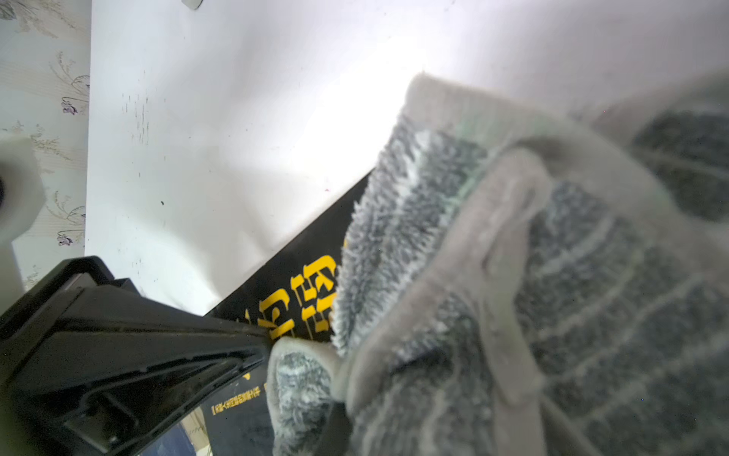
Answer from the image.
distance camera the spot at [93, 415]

11.1 centimetres

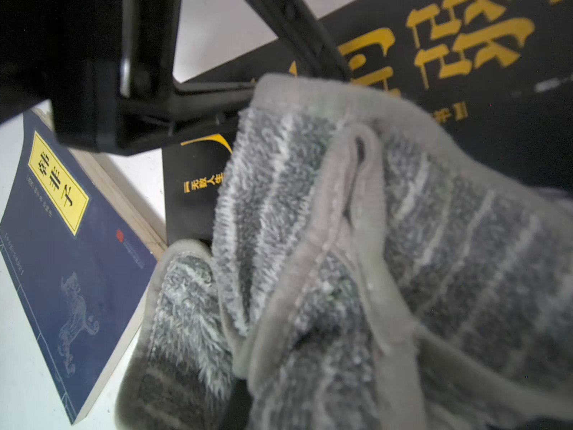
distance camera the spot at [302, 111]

7.1 centimetres

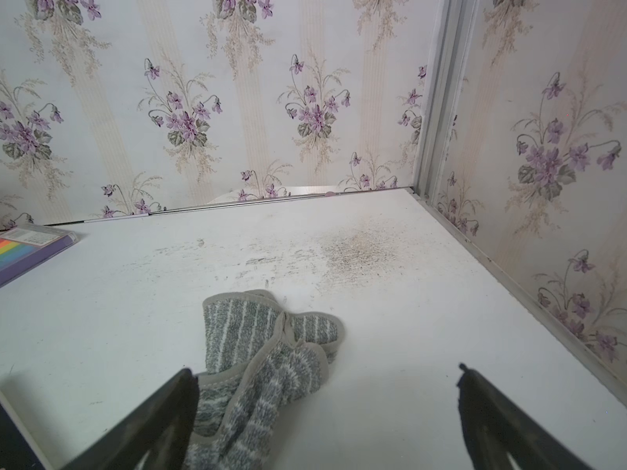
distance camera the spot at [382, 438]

18.3 centimetres

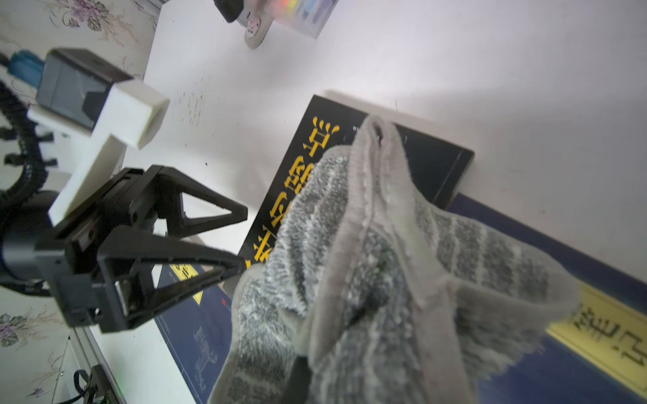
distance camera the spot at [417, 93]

18.3 centimetres

